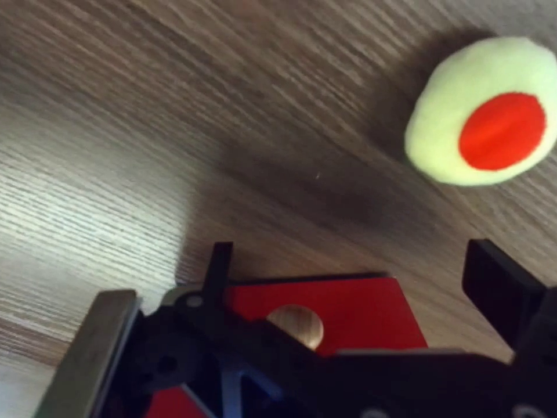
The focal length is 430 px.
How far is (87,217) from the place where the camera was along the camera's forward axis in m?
0.19

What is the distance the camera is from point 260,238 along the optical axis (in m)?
0.21

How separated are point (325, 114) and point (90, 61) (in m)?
0.09

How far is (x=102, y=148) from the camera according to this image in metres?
0.17

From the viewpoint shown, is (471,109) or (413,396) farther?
(471,109)

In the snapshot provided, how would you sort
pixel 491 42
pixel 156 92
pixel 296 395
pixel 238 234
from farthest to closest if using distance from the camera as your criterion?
pixel 238 234 > pixel 156 92 > pixel 491 42 > pixel 296 395

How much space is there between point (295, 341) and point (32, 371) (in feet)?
0.76

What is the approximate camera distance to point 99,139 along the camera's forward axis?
0.568 feet

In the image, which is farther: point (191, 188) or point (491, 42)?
point (191, 188)

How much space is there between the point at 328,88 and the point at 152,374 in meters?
0.12

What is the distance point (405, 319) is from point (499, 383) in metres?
0.10

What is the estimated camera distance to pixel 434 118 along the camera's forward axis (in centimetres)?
14.2

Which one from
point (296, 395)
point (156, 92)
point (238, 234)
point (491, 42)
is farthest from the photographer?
point (238, 234)

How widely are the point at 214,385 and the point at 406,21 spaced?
0.14m

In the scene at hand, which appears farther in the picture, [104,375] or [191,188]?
[191,188]

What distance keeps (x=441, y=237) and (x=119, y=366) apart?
167mm

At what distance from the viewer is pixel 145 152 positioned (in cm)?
17.7

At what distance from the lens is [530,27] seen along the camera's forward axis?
0.515ft

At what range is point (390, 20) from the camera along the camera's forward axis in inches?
6.03

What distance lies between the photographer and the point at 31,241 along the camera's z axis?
0.655 feet

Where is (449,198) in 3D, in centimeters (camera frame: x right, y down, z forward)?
(8.0, -0.5, 19.9)

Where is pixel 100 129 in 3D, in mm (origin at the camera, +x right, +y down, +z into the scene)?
(-71, -32, 171)

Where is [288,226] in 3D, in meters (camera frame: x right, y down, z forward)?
(0.005, 0.008, 0.203)
